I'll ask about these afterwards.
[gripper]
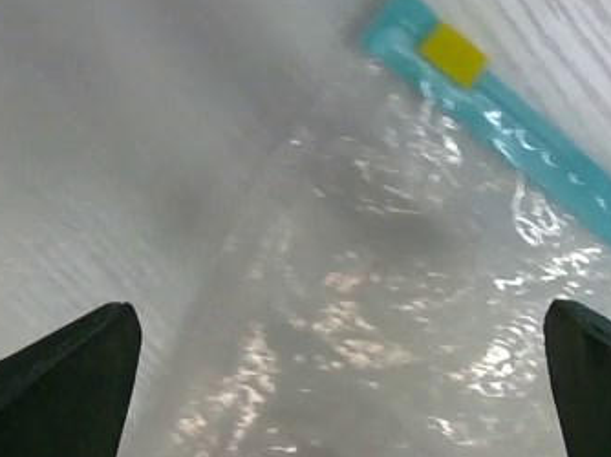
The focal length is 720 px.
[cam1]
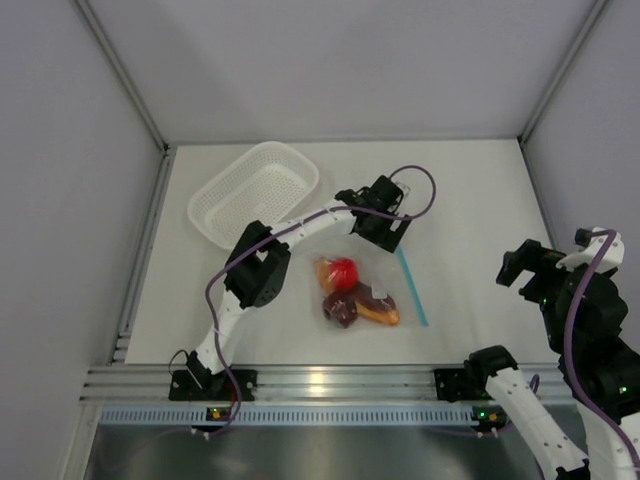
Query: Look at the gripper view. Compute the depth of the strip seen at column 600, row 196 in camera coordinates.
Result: 0.175m
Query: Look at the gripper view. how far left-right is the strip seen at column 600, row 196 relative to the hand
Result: right: 0.064m
